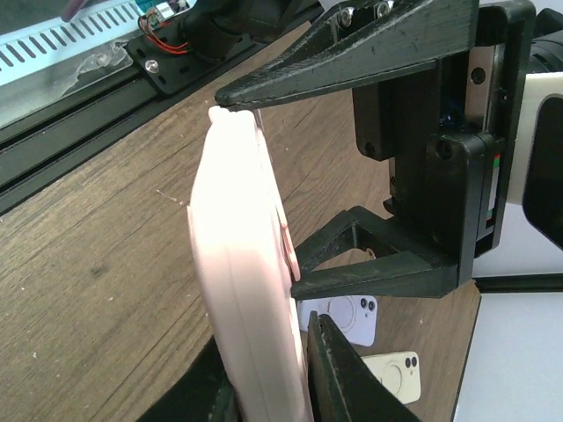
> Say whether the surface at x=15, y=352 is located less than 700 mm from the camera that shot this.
Yes
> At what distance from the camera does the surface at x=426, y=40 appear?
102 mm or so.
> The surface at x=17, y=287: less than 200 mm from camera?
No
